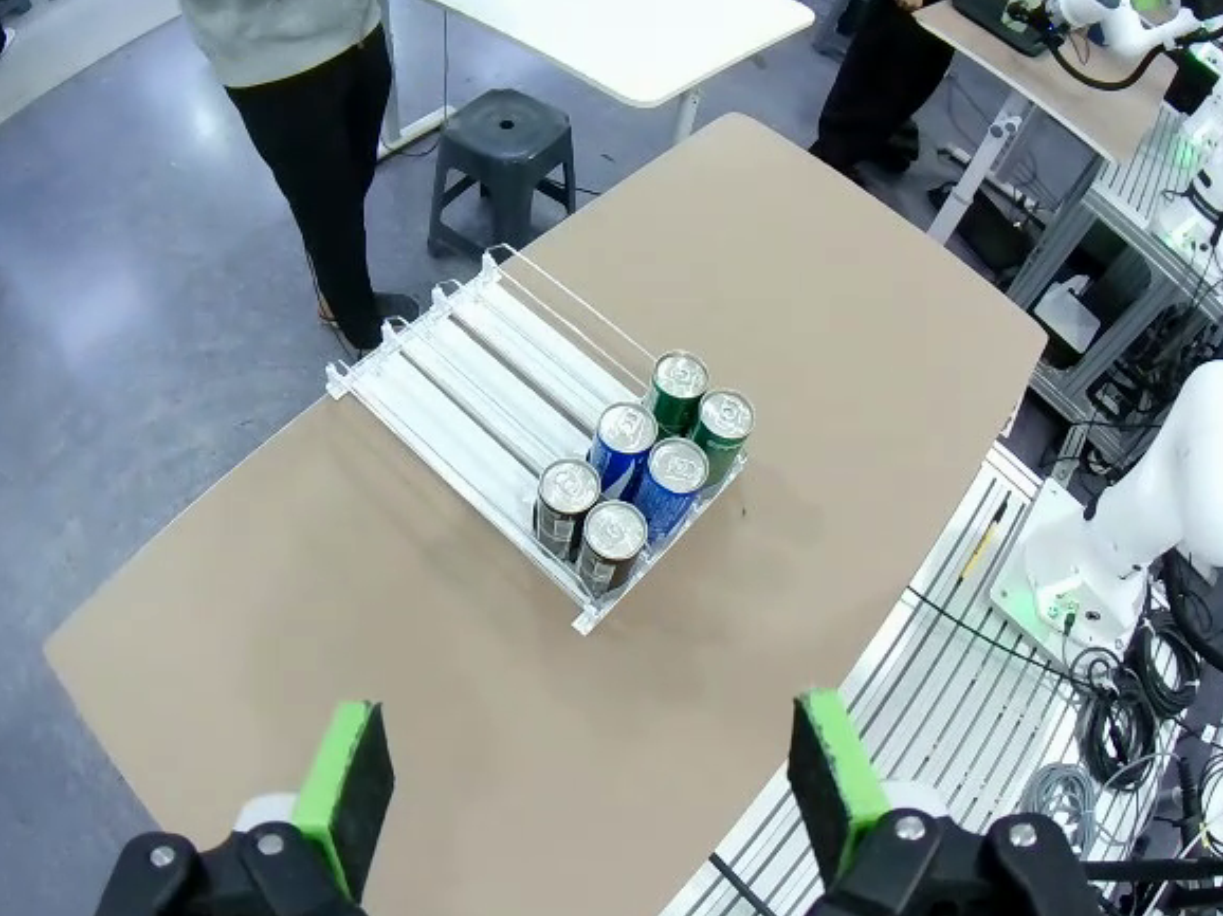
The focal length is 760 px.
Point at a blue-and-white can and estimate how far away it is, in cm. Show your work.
Location: (627, 430)
Opposite edges: (592, 441), (646, 459)
Span in pixels = sqrt((646 - 592)^2 + (459 - 441)^2) = 57 px
Actual span: about 4.8 cm
Depth = focal length * actual span / span in pixels = 760 * 4.8 / 57 = 64.0 cm
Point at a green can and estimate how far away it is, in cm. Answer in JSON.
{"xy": [722, 430], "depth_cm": 64.9}
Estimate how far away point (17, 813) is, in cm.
120.9
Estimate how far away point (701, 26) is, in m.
1.195
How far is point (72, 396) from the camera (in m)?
1.682
